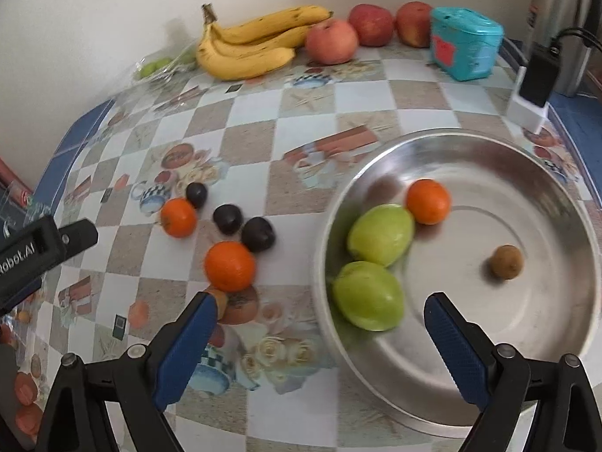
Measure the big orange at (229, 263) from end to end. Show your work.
True size: about 3.7 cm
Edges: (229, 241), (229, 292)
Apparent size = 292 - 241 = 51 px
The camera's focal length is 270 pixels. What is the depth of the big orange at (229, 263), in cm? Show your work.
Distance from the camera = focal length * true size / apparent size = 270 * 3.7 / 51 = 19.6 cm
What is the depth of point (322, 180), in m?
0.242
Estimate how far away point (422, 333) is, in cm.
16.7
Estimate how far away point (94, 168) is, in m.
0.339
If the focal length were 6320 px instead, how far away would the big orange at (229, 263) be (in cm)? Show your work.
Distance from the camera = focal length * true size / apparent size = 6320 * 3.7 / 51 = 458.5 cm
